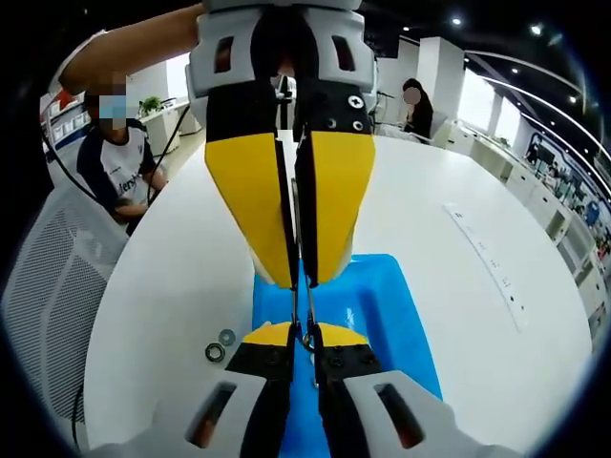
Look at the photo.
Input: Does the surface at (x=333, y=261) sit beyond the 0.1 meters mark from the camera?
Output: no
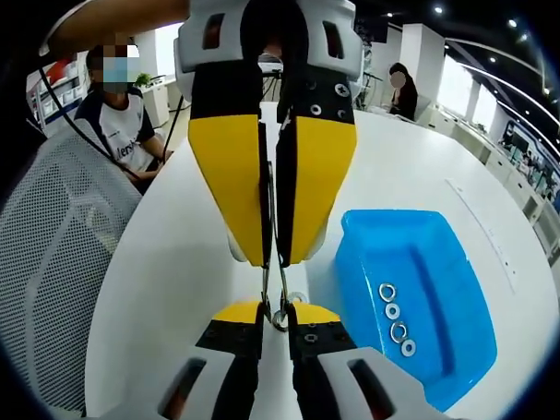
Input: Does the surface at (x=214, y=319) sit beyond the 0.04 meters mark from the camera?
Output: yes
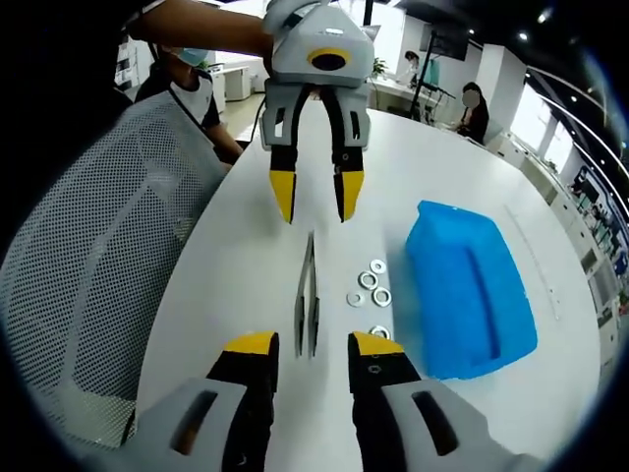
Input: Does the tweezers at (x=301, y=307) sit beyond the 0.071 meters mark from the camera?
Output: yes
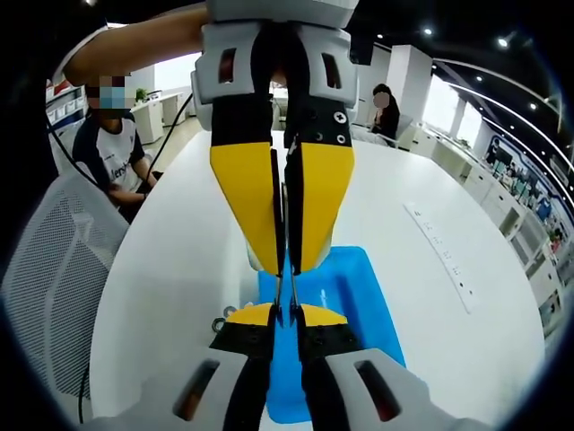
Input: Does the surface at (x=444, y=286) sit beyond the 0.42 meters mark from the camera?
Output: no
